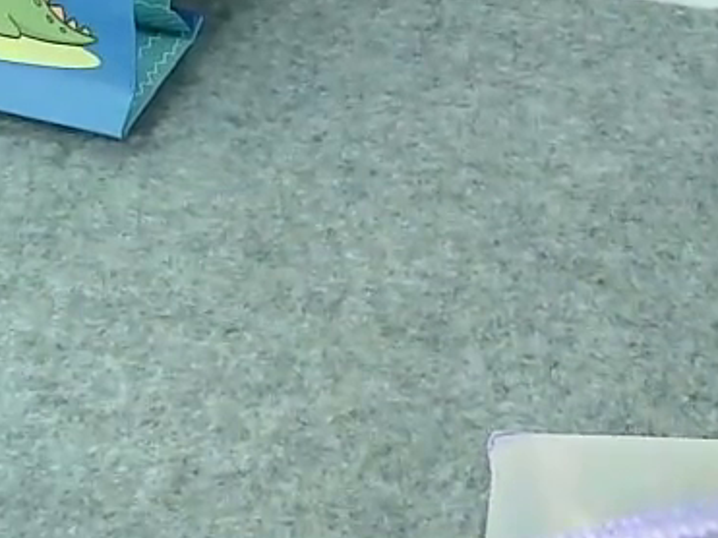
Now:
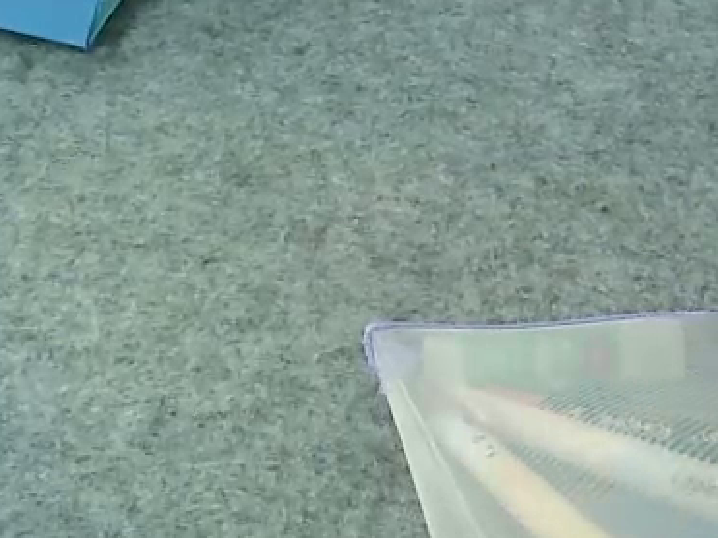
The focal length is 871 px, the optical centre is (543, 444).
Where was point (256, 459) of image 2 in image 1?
[272, 515]
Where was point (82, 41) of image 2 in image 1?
[117, 131]
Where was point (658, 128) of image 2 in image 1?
[650, 207]
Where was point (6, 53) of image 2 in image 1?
[46, 141]
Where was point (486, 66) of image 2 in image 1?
[490, 152]
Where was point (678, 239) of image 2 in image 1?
[670, 308]
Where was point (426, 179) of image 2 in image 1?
[434, 254]
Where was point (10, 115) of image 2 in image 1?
[49, 197]
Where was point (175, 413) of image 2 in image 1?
[196, 471]
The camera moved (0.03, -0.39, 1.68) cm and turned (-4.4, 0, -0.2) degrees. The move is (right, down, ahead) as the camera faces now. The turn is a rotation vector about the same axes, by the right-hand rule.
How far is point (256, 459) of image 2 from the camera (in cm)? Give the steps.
In image 1: (272, 515)
Lens distortion: small
With the camera's turn undone = (272, 515) rotated by (4.4, 0, 0.2) degrees = (273, 447)
Shift in x = 273 - 256 = 17 px
Pixels from centre = 273 - 543 = -270 px
Depth = (focal length × move right - pixels from centre × move ahead) / shift = (871 × 0.03 - (-270) × 1.68) / 17 = (26.13 - (-453.6)) / 17 = 479.73 / 17 = 28.2 cm
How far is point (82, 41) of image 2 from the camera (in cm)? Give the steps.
In image 1: (117, 131)
Lens distortion: small
With the camera's turn undone = (117, 131) rotated by (4.4, 0, 0.2) degrees = (105, 52)
Shift in x = 105 - 82 = 23 px
Pixels from centre = 105 - 543 = -438 px
Depth = (focal length × move right - pixels from centre × move ahead) / shift = (871 × 0.03 - (-438) × 1.68) / 23 = (26.13 - (-735.84)) / 23 = 761.97 / 23 = 33.1 cm
